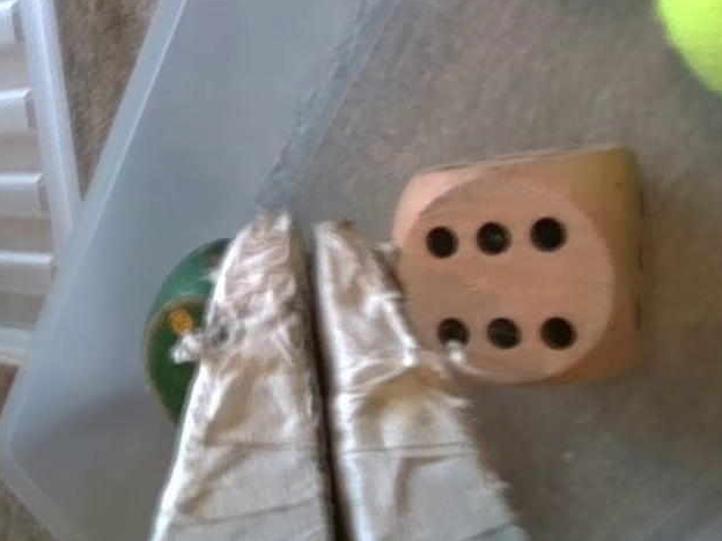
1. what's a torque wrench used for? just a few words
tightening bolts to a set torque
2. Who is nearer to the camera, the beige die seen at [520, 262] or point [546, 15]?
beige die seen at [520, 262]
3. How far is the beige die seen at [520, 262] located from point [546, 15]? Give it in cm. Leave out the unit.
8.1
4. From where the camera is, is point [691, 250] the more distant one compared to point [601, 269]? Yes or no?
yes
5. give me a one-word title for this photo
gripper
6. Tell me the distance from the camera to point [721, 498]. Give it in cm. Leave out the unit.
21.6
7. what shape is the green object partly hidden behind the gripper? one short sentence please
it looks rounded, though part of it is hidden.
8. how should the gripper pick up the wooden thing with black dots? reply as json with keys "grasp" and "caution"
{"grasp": "open the fingers and close them on two opposite flat sides", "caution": "avoid bumping the green object next to the fingers"}
